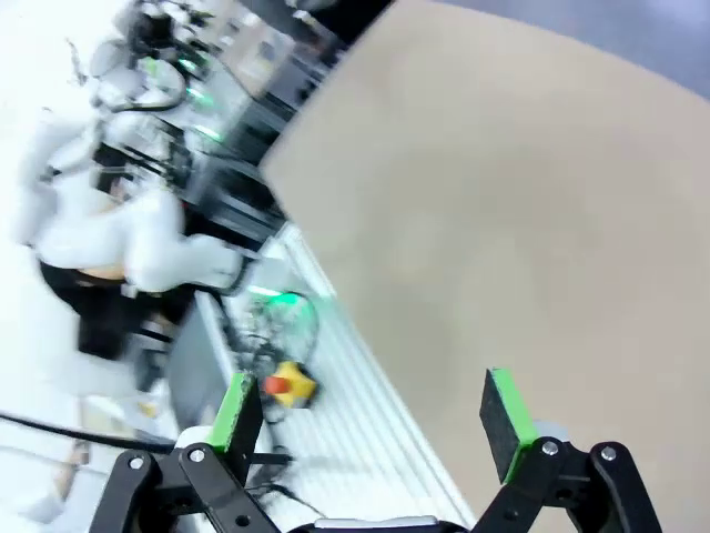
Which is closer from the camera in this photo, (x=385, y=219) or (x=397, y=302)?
(x=397, y=302)

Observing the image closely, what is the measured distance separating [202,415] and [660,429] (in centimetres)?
112.1

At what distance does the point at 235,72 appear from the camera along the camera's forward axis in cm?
224.1

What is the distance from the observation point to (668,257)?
35.0 centimetres

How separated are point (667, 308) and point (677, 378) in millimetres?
77

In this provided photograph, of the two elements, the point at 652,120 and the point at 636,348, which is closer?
the point at 636,348

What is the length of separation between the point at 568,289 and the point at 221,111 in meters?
2.304

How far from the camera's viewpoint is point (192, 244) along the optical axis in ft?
2.743

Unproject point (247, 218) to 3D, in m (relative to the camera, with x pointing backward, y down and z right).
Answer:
(-2.426, -0.349, -0.674)

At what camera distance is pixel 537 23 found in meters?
1.638

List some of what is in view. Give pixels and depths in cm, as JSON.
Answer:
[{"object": "tan table", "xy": [531, 200], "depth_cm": 49.2}]

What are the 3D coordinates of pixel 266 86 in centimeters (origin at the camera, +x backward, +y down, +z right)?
(-184.3, -95.2, -45.1)

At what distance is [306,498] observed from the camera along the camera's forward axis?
2.545 feet

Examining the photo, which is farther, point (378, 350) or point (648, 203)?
point (378, 350)

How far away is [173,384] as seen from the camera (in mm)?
1278

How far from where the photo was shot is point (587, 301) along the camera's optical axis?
40.7cm

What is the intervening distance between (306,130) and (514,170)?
0.577 meters

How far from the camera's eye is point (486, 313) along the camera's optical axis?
0.492 meters
